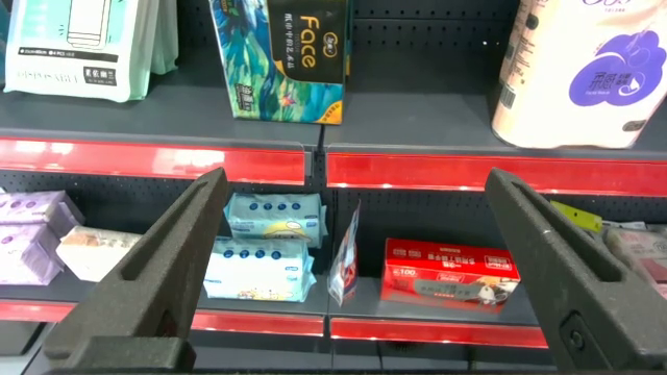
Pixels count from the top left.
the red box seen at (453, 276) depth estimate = 0.625 meters
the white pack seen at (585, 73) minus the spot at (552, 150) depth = -0.051 meters
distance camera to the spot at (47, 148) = 0.409 meters
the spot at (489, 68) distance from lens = 0.553 meters
